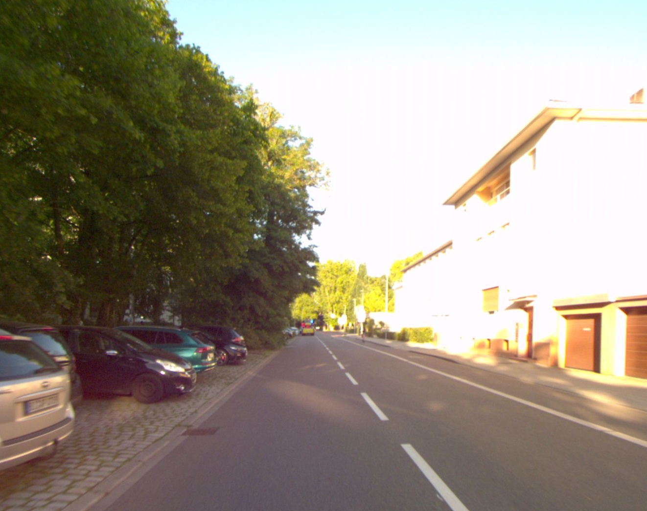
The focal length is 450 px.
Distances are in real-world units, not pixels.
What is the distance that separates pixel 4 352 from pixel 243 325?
20905mm

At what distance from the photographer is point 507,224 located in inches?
915

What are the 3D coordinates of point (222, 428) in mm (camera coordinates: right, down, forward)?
(-1744, 2970, 7276)

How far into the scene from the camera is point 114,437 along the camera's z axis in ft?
21.2

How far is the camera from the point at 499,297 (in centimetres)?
2331

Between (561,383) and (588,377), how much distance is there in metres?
2.35

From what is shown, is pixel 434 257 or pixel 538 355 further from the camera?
pixel 434 257

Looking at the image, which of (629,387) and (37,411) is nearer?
(37,411)

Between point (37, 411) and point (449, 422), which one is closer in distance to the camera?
point (37, 411)

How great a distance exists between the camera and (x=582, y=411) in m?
9.43

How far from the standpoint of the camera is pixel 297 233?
2852 cm

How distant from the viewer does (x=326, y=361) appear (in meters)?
20.1

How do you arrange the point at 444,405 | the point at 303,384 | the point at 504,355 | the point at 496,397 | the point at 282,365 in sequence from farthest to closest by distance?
1. the point at 504,355
2. the point at 282,365
3. the point at 303,384
4. the point at 496,397
5. the point at 444,405

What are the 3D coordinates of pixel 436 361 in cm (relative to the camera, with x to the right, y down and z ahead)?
(600, 563, 2310)

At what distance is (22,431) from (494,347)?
23.1 metres

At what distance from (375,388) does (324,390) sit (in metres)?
1.43

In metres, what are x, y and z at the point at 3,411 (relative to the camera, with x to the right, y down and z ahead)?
(-2.73, 1.32, 3.60)

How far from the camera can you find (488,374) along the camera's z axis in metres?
17.1

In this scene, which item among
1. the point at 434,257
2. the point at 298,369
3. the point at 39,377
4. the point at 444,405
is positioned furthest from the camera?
the point at 434,257

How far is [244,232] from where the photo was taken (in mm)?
16498

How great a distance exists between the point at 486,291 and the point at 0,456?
2479cm

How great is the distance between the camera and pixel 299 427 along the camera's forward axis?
7.12 m

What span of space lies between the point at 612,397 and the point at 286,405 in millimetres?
8779
